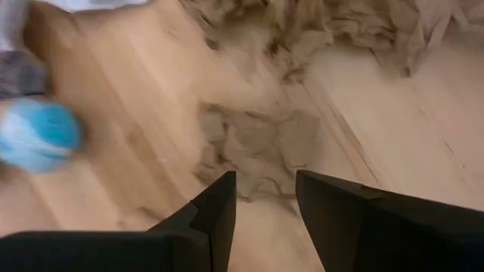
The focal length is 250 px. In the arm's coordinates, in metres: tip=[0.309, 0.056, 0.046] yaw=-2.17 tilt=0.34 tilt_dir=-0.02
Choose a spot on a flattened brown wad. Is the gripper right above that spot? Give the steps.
Flattened brown wad: at (260, 147)
Spot straight below the gripper: (274, 160)
Error right in the picture ≈ -0.009 m
Error up in the picture ≈ 0.007 m
Picture right, in the arm's axes = (cos(yaw), sin(yaw)) = (cos(-2.17), sin(-2.17)) = (-0.564, -0.826)
Picture up, in the arm's axes = (-sin(yaw), cos(yaw)) = (0.826, -0.564)
Move = error right · picture right + error up · picture up = -0.009 · (-0.564, -0.826) + 0.007 · (0.826, -0.564) = (0.011, 0.003) m
Target = tip + move = (0.309, 0.056) + (0.011, 0.003) = (0.320, 0.059) m
Length of the move = √(0.011² + 0.003²) = 0.011 m
Lined up (within 0.02 m)? 0.011 < 0.02, so yes
